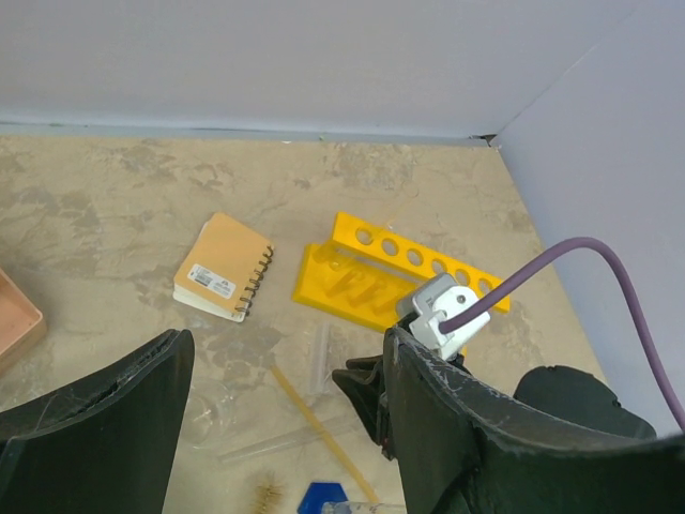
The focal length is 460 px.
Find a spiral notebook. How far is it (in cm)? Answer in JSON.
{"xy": [229, 257], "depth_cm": 51.5}
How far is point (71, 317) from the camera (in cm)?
44.1
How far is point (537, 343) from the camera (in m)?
0.654
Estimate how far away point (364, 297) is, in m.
0.544
